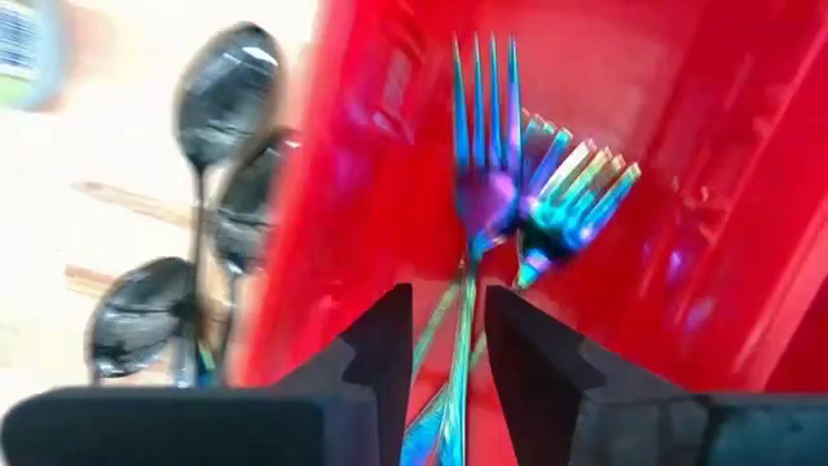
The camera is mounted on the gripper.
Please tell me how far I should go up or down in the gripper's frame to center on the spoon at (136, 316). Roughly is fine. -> Down: 7cm
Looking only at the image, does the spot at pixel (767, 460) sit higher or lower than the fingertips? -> Lower
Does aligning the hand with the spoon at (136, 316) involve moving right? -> No
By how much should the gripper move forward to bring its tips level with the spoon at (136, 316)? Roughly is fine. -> 10cm
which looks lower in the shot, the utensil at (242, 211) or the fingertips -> The fingertips
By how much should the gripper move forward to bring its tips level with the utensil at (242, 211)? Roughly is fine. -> 10cm
